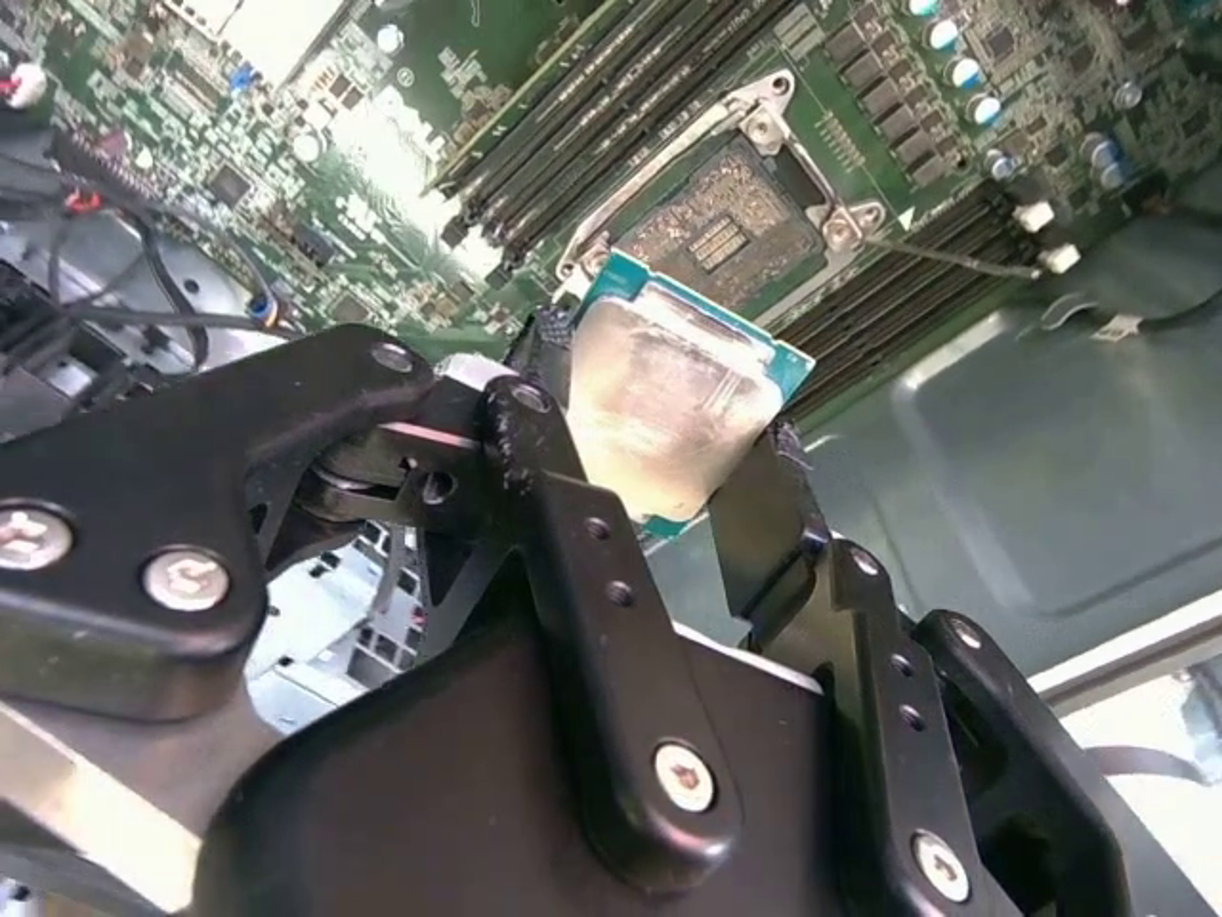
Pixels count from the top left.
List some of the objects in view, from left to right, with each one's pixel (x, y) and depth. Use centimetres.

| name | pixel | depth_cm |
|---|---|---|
| green motherboard | [421, 170] | 25.9 |
| black RAM slot | [478, 180] | 25.7 |
| black RAM slot | [669, 56] | 23.6 |
| black RAM slot | [671, 98] | 24.3 |

